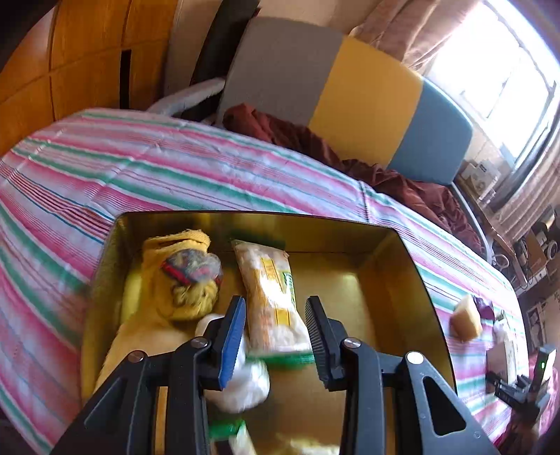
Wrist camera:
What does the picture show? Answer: A gripper's black fingers reach over an open gold-coloured container of assorted items on a striped bedspread in a bedroom.
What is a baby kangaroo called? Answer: A joey
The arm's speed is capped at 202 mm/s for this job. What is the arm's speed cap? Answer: 202 mm/s
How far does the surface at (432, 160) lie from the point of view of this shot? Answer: ~0.761 metres
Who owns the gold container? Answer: I can't tell from a photo who owns it.
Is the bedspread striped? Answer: Yes, it has coloured stripes.
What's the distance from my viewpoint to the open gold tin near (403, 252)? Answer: ~0.199 metres
